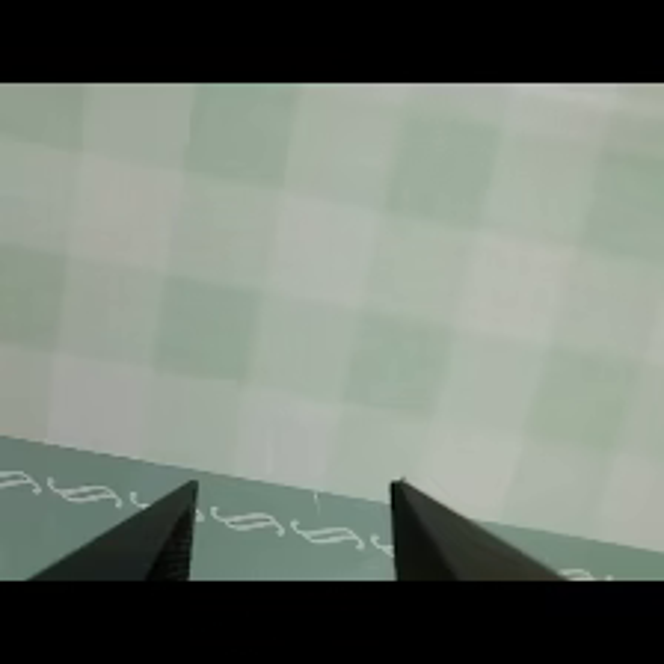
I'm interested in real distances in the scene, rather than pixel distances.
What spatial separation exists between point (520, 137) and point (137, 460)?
20.8cm

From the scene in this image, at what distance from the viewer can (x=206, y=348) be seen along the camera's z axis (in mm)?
288

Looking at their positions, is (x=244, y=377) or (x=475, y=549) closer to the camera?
(x=475, y=549)

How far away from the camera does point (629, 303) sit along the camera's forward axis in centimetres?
28.4

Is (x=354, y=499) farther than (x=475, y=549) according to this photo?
Yes

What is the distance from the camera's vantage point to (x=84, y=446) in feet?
0.971

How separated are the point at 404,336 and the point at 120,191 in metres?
0.131

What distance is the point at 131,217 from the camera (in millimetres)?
276

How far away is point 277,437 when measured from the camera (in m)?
0.296

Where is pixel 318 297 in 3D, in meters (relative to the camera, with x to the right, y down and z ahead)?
(0.013, -0.030, 0.284)

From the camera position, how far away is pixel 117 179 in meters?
0.273

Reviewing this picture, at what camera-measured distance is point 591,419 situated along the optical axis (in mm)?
294

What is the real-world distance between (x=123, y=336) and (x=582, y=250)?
0.194 meters

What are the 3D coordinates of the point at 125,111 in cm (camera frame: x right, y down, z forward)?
(-6.4, -10.2, 26.7)

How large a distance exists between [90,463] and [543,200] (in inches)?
8.70

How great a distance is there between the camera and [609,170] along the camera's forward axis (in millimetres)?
274

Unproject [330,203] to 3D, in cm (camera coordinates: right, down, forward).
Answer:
(1.7, -6.7, 27.6)

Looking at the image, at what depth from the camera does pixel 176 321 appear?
285 millimetres

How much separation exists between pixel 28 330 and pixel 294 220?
0.121 m

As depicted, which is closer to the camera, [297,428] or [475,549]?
[475,549]

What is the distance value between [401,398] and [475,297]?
5.2 cm
